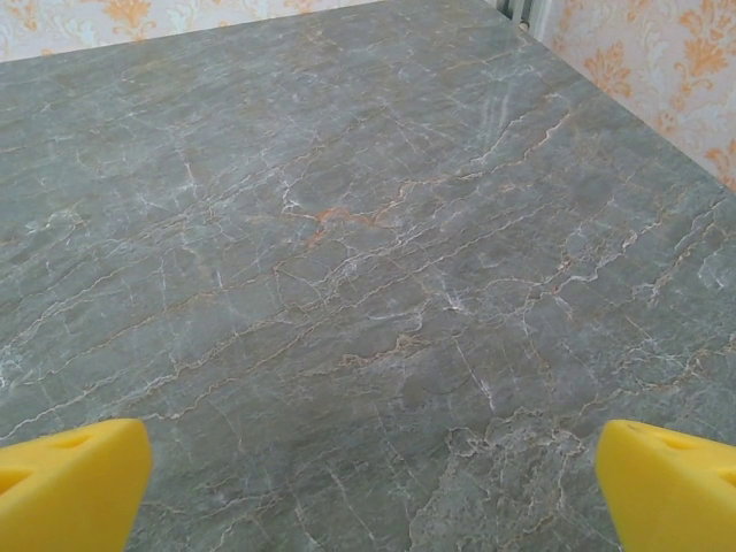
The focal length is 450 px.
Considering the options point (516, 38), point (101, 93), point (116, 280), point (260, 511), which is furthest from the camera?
point (516, 38)

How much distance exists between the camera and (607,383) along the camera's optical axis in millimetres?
168

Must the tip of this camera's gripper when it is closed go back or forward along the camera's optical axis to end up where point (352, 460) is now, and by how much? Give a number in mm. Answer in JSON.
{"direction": "forward", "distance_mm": 60}

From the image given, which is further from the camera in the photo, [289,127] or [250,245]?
[289,127]

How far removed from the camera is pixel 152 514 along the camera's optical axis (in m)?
0.144

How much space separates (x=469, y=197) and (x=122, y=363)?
0.179 meters

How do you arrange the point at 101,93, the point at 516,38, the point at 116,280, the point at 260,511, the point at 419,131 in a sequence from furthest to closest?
the point at 516,38, the point at 101,93, the point at 419,131, the point at 116,280, the point at 260,511

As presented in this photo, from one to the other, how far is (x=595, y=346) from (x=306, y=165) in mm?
175

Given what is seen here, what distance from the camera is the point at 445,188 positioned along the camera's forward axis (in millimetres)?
242

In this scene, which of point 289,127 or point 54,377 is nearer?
point 54,377

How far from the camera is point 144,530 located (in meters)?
0.141

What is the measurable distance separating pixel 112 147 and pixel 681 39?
38.1cm

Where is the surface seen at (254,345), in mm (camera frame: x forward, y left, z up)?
(183, 48, -30)

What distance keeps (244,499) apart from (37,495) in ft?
0.303

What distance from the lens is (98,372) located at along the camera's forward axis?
17.8 cm

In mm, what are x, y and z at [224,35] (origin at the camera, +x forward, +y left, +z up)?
(375, 124, 200)

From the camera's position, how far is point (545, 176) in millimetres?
246

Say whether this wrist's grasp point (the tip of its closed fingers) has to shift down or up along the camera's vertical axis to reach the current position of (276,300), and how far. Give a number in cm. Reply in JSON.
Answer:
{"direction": "up", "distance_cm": 2.3}

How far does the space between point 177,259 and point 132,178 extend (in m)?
0.076

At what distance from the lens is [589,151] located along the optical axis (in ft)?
0.851

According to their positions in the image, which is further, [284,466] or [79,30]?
[79,30]

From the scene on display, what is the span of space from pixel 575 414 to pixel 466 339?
48 millimetres

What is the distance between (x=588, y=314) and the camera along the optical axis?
188 mm

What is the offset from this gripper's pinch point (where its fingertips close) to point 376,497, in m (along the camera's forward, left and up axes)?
(0.052, -0.001, -0.038)

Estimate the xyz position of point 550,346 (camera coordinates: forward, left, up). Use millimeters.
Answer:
(179, -71, -30)

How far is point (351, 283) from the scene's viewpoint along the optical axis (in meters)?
0.202

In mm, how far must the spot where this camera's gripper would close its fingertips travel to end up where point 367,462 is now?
66
